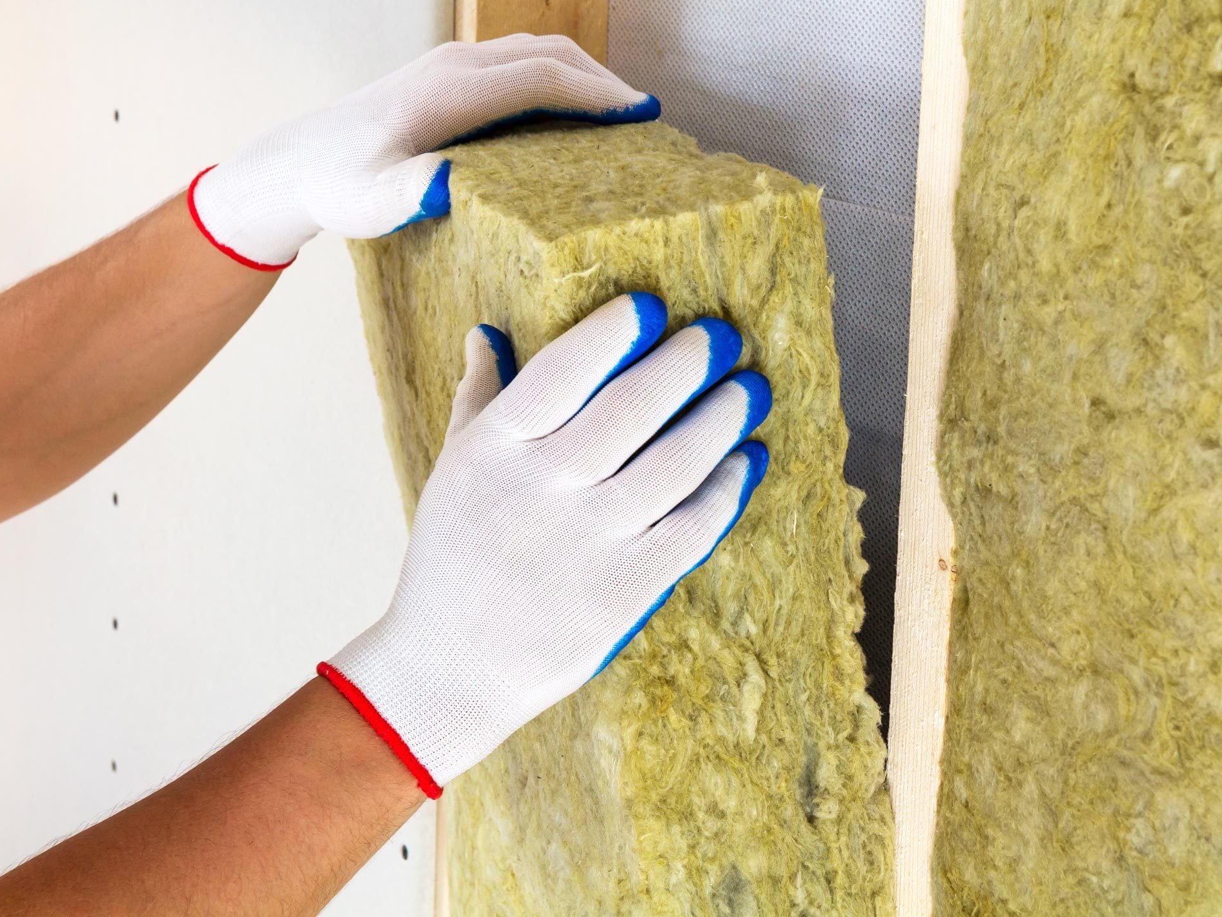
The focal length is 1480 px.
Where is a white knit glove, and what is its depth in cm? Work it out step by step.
Position in the image: (555, 525)
Opposite edges: (392, 744), (713, 321)
Apparent size = sqrt((713 - 392)^2 + (744 - 321)^2) = 531 px
Physical size: about 22.0 cm
Distance from the camera = focal length * physical size / apparent size = 1480 * 22.0 / 531 = 61.3 cm
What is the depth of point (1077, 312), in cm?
58.9
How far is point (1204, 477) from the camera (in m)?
0.54
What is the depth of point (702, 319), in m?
0.63
